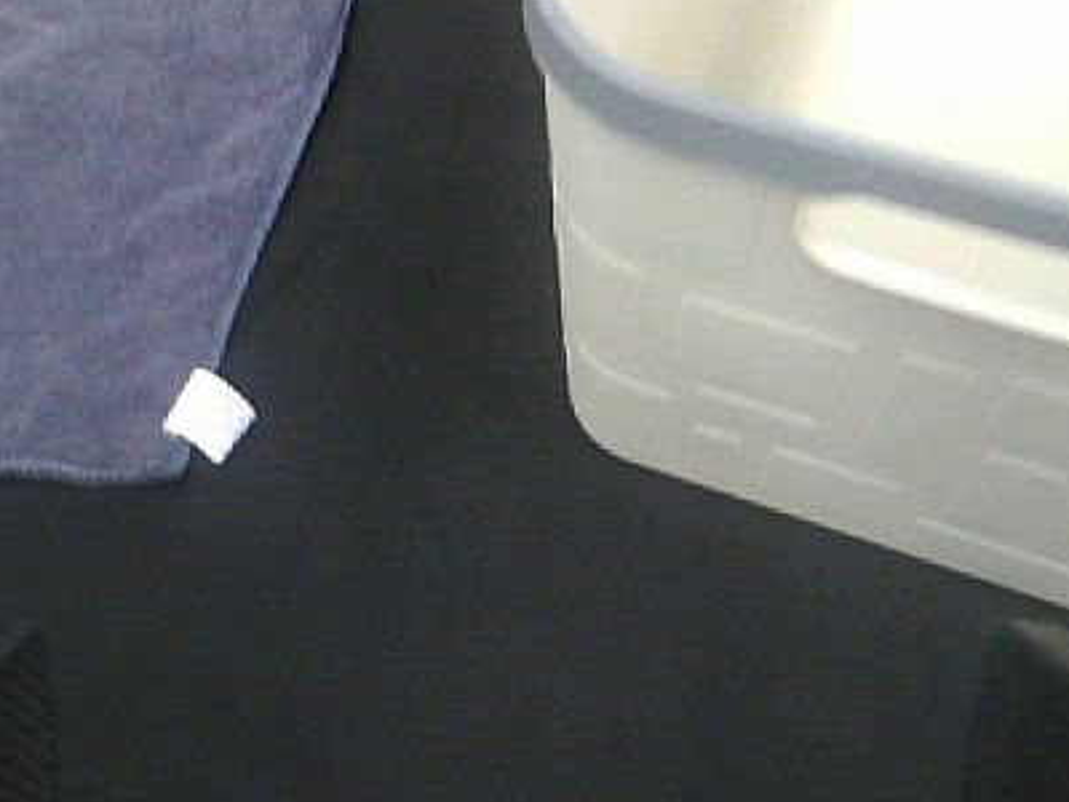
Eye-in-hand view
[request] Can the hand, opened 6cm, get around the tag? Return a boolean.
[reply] True
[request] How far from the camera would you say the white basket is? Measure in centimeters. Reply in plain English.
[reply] Somewhere near 54.6cm.
